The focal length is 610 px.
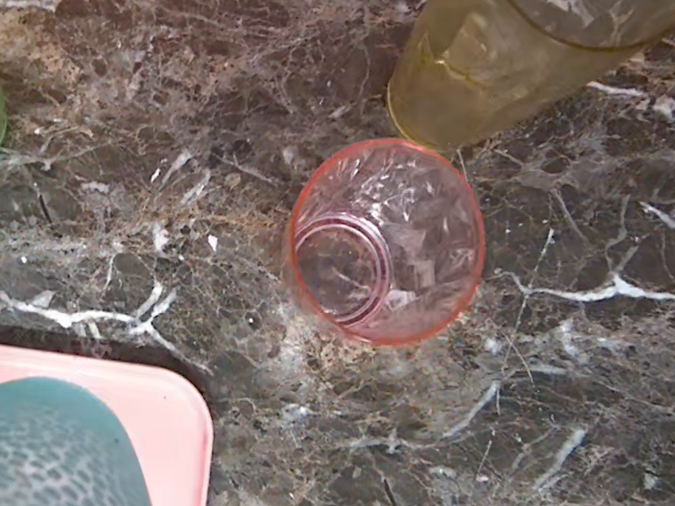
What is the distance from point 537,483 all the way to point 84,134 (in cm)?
31.9

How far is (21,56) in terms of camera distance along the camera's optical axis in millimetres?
340

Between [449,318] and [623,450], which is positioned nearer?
[449,318]

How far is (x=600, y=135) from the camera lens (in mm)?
423

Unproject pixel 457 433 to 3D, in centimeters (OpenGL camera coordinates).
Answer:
(6.3, -9.7, -37.2)

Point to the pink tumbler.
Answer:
(387,241)

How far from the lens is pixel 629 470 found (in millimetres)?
394

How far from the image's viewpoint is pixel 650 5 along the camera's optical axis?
0.280 metres

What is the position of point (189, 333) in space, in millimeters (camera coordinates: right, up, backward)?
(-85, -43, -340)

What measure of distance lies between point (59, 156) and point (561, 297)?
0.299 metres

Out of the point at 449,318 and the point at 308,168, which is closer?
the point at 449,318

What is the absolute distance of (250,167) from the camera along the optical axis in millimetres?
366

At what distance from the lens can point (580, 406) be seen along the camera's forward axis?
0.393 m

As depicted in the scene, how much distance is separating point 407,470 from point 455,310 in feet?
0.391

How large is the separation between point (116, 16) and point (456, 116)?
0.199 m

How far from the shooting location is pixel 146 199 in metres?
0.346

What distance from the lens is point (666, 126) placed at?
0.433 metres

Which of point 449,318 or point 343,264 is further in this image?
point 343,264
